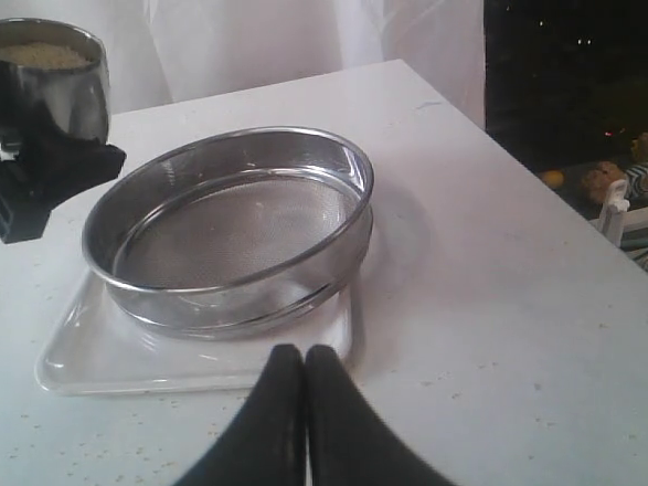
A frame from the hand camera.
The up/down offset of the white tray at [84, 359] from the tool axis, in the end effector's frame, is 12.1 cm down.
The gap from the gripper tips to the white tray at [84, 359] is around 27.5 cm.
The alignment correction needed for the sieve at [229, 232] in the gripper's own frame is 5.0 cm left and 7.3 cm down.
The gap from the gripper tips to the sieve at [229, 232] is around 32.9 cm.
